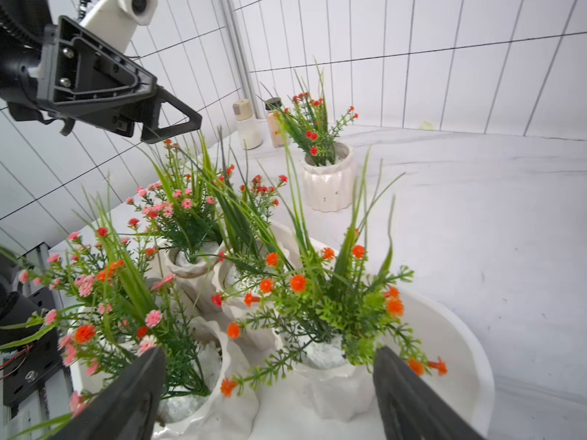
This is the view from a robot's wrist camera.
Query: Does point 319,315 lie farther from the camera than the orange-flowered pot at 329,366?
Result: no
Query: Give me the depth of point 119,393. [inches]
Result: 2.5
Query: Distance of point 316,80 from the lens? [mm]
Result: 698
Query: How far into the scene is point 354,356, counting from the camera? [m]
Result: 0.139
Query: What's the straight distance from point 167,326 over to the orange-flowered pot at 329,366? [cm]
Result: 12.0
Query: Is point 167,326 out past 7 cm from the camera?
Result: yes
